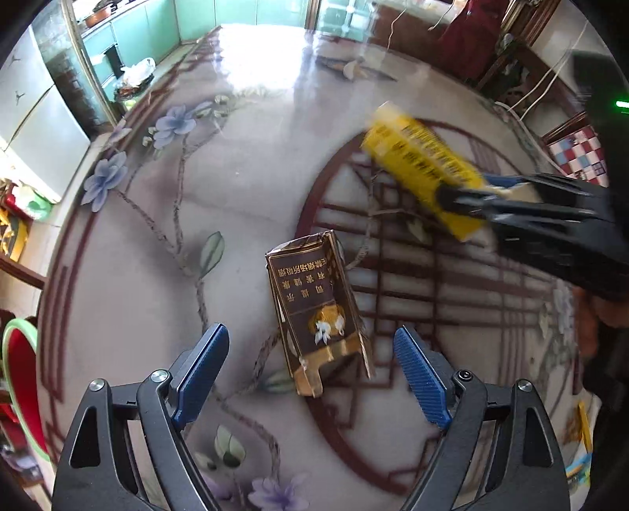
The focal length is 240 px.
Input: Where along the depth axis is the spot at column 434, row 357, counting from the camera?
(1) 649 millimetres
(2) 165 millimetres
(3) 83 millimetres
(4) 327 millimetres
Output: (3) 83 millimetres
Input: Which of these two is further from the camera: the round flower-patterned table @ column 244, row 188, the crushed brown cigarette box @ column 318, row 310?
(1) the round flower-patterned table
(2) the crushed brown cigarette box
Output: (1) the round flower-patterned table
Input: How far from the camera would you say the yellow box @ column 425, row 165 is?
(1) 302 millimetres
(2) 42 millimetres
(3) 81 millimetres
(4) 157 millimetres
Output: (4) 157 millimetres
Input: How far from the camera would you say the spot at column 362, row 135 is?
(1) 207 millimetres
(2) 111 millimetres
(3) 60 millimetres
(4) 384 millimetres
Output: (1) 207 millimetres
Input: Out of the spot at column 310, row 402 and the spot at column 190, row 109, which one is the farther away?
(1) the spot at column 190, row 109
(2) the spot at column 310, row 402
Output: (1) the spot at column 190, row 109
Input: how much further is the spot at column 459, row 300 than the spot at column 209, row 296 from the cam
(1) 22 millimetres
(2) 4 millimetres
(3) 7 millimetres
(4) 12 millimetres
Output: (1) 22 millimetres
Input: In this photo, does the spot at column 295, row 382 lie less than 300 millimetres from the point the shot was taken from?
(1) Yes
(2) No
Output: (1) Yes
Input: Let me check the distance from the round flower-patterned table @ column 244, row 188 to the yellow box @ column 425, row 165.
(1) 80 millimetres
(2) 138 millimetres
Output: (2) 138 millimetres
